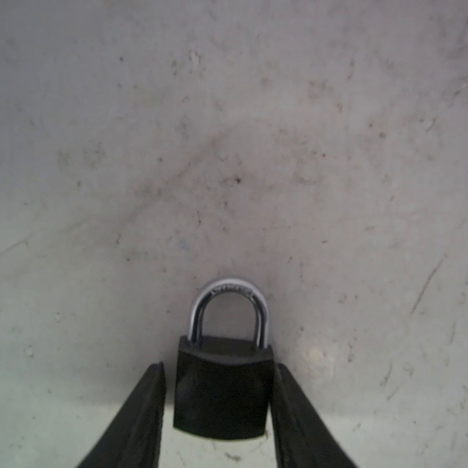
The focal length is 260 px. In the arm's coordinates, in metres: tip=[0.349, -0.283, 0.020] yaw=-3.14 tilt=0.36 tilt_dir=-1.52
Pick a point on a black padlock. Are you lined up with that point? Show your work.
Black padlock: pixel (222, 389)
Where the gripper would land: (218, 382)
Error right in the image ≈ 0.002 m
Error up in the image ≈ 0.004 m
Image right, in the arm's axes = (cos(yaw), sin(yaw)) = (cos(-3.14), sin(-3.14)) = (-1.000, -0.002)
Image up, in the arm's axes = (-sin(yaw), cos(yaw)) = (0.002, -1.000)
Move = error right × image right + error up × image up = 0.002 × (-1.000, -0.002) + 0.004 × (0.002, -1.000) = (-0.002, -0.004) m
Goal = tip + move = (0.349, -0.283) + (-0.002, -0.004) = (0.347, -0.287) m
Length of the move = √((-0.002)² + (-0.004)²) = 0.004 m
Lined up (within 0.02 m)? 0.004 < 0.02, so yes
